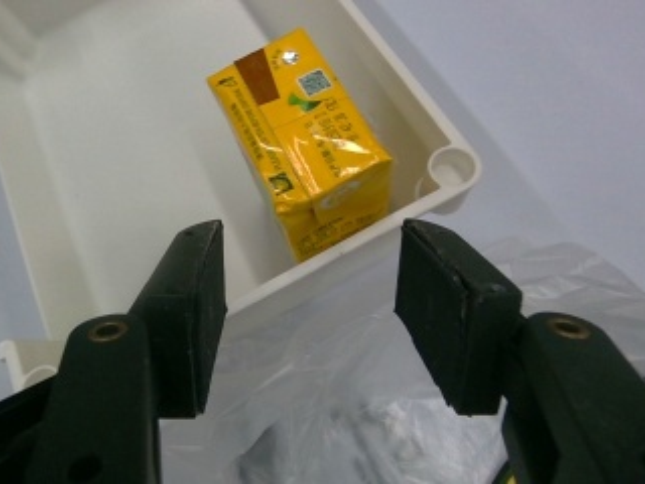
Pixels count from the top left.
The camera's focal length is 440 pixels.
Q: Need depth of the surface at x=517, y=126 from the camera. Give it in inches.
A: I'd estimate 10.1 in.
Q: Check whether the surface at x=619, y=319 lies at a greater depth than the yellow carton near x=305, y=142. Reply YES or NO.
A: YES
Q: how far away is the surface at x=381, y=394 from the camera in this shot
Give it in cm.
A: Roughly 21.2 cm.
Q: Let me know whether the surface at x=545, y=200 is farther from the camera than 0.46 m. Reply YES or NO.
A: NO
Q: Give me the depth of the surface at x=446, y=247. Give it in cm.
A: 8.9 cm or so.
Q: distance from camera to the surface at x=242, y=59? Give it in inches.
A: The camera is 6.1 in from the surface at x=242, y=59.
